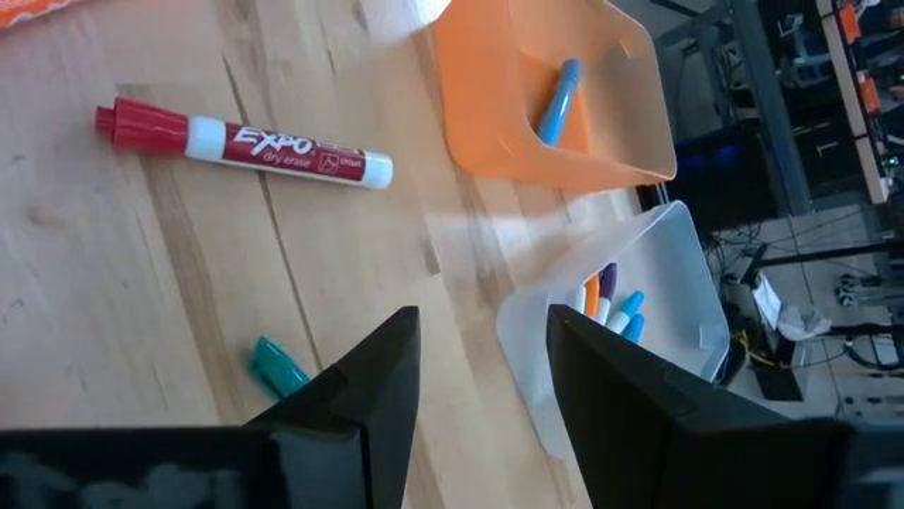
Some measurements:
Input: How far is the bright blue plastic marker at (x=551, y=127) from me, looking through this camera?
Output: 33.9 cm
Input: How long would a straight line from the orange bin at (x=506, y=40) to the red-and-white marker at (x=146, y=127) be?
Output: 17.3 cm
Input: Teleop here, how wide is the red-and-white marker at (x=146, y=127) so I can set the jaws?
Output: 1.6 cm
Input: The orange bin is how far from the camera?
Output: 24.2 cm
